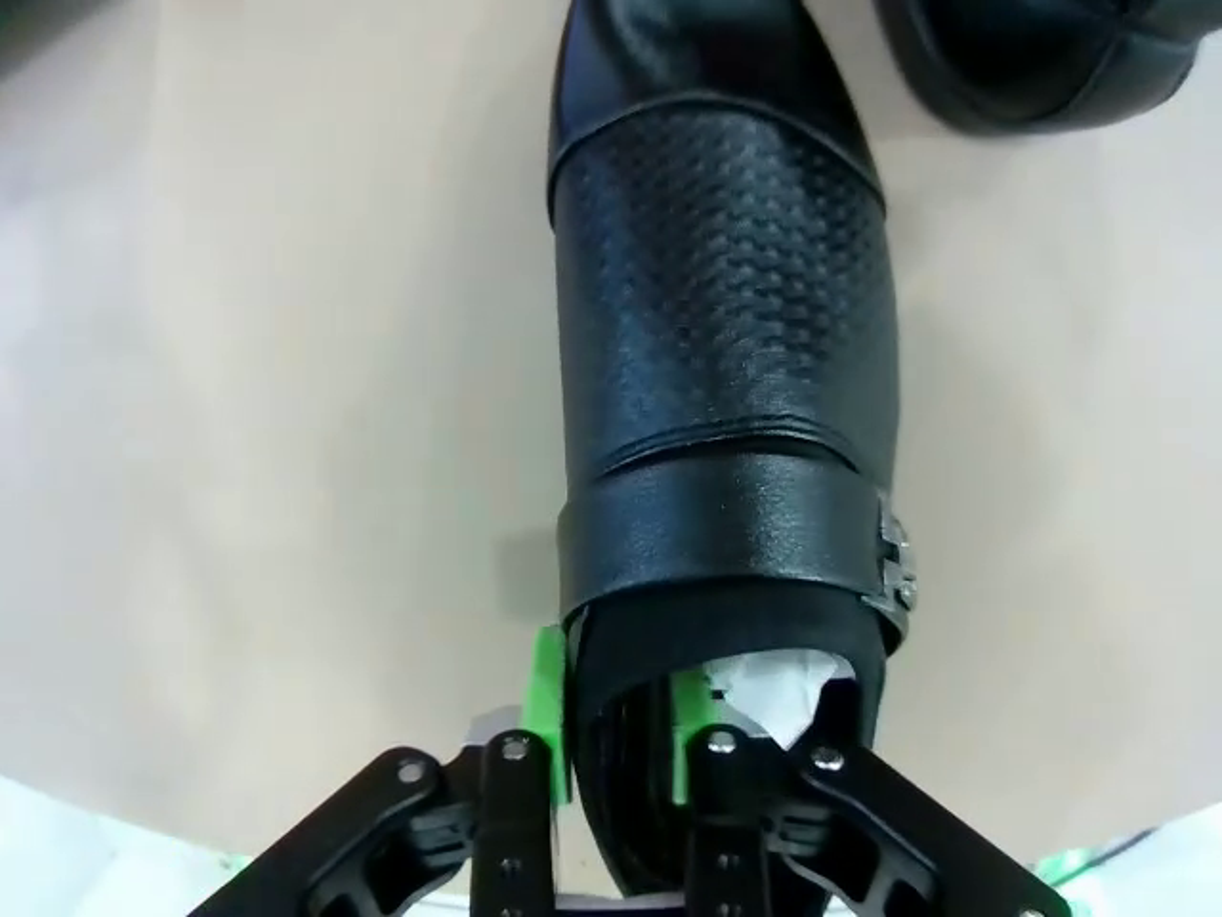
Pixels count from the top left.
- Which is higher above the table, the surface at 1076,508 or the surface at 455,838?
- It's the surface at 455,838.
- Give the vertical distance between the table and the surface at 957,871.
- Its height is 14.2 cm.
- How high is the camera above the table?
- It's 19.9 cm up.
